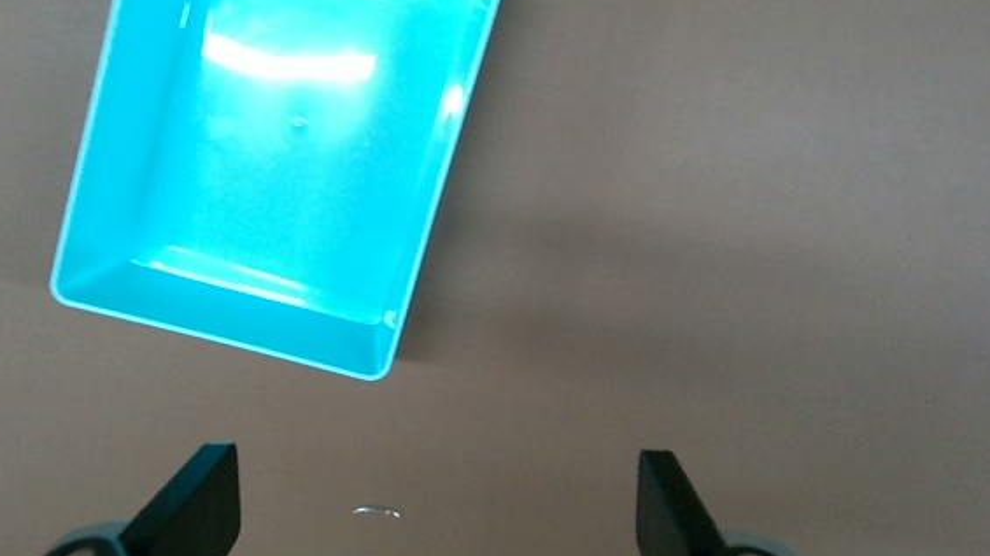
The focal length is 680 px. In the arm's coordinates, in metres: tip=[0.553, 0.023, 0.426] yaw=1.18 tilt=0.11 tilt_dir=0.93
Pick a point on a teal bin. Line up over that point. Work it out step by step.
Teal bin: at (130, 85)
Spot straight below the gripper: (420, 266)
Error right in the picture ≈ -0.205 m
Error up in the picture ≈ 0.134 m
Picture right, in the arm's axes = (cos(yaw), sin(yaw)) = (cos(1.18), sin(1.18)) = (0.381, 0.925)
Picture up, in the arm's axes = (-sin(yaw), cos(yaw)) = (-0.925, 0.381)
Move = error right × picture right + error up × picture up = -0.205 × (0.381, 0.925) + 0.134 × (-0.925, 0.381) = (-0.202, -0.139) m
Target = tip + move = (0.553, 0.023) + (-0.202, -0.139) = (0.351, -0.116) m
Distance to move = √((-0.202)² + (-0.139)²) = 0.245 m
Lined up before the move (within 0.02 m)? 0.245 ≥ 0.02, so no
